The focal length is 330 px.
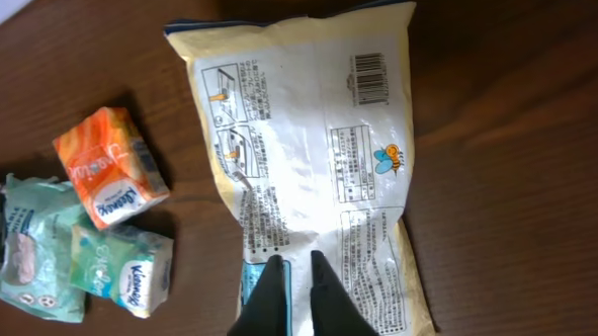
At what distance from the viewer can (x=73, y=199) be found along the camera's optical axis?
235mm

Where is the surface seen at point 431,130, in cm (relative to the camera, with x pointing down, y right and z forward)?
(-2.3, 7.9, 19.9)

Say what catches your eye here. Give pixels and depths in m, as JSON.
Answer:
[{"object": "brown wooden worktop", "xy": [503, 183], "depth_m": 0.194}, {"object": "pale yellow plastic bag", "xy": [312, 133], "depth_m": 0.175}]

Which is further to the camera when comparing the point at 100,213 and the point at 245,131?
the point at 100,213

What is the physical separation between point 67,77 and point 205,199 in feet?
0.497

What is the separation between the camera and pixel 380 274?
0.194m

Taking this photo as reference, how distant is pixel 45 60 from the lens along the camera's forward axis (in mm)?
255

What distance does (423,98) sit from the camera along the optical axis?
0.649 ft

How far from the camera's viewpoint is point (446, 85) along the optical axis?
194 millimetres

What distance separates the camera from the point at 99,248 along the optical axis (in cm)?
22.7

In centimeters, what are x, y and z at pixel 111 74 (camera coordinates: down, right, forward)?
(-7.1, -14.3, 24.3)

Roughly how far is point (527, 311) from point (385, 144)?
13.5 centimetres

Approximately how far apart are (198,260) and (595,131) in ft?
0.851

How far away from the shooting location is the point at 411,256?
0.655ft

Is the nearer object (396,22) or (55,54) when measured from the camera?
(396,22)

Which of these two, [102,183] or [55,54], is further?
[55,54]

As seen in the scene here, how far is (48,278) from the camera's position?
23.9 centimetres

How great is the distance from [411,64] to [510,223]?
0.361 ft
